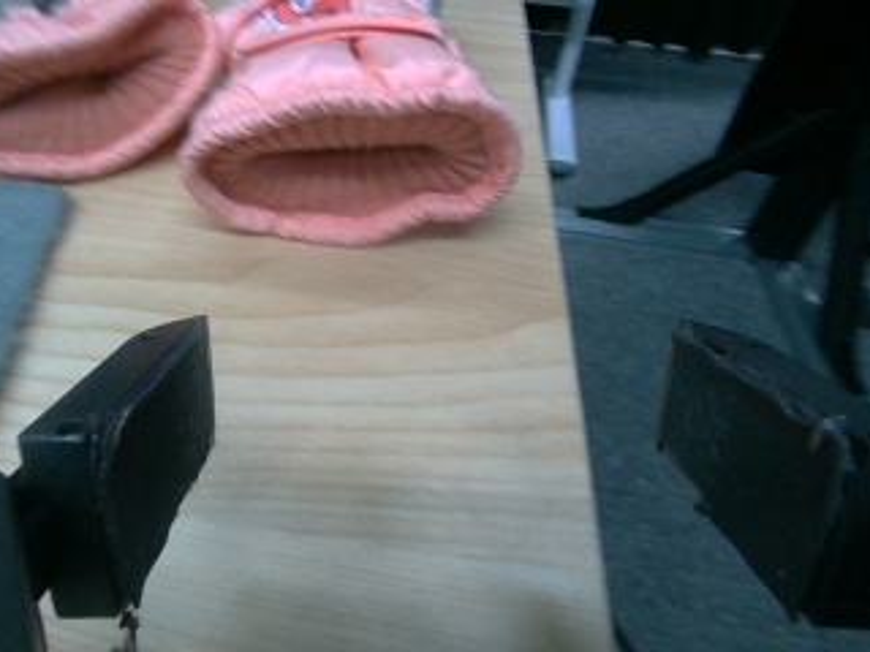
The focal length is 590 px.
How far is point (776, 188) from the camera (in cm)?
112.6
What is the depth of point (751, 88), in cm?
113.4
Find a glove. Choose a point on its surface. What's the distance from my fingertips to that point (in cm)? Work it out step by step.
Where the fingertips would meet: pixel (423, 359), depth ≈ 11.2 cm
Glove: pixel (352, 142), depth ≈ 16.7 cm
Ahead = object depth - fingertip depth = 16.7 - 11.2 = 5.5 cm
Right of the fingertips ≈ -1.6 cm
Down from the fingertips ≈ -5.8 cm
Total distance = √(ahead² + right² + down²) = √(5.5² + (-1.6)² + (-5.8)²) = 8.2 cm
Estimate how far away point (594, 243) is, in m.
1.179
